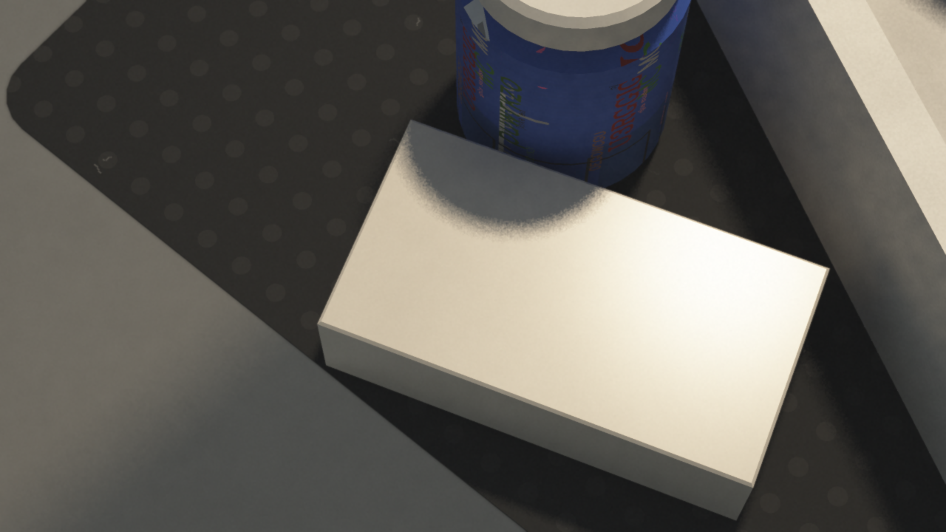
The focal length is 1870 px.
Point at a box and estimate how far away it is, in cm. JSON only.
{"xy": [572, 318], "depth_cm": 48.3}
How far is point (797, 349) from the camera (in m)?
0.48
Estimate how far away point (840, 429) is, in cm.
50.7
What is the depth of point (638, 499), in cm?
49.9
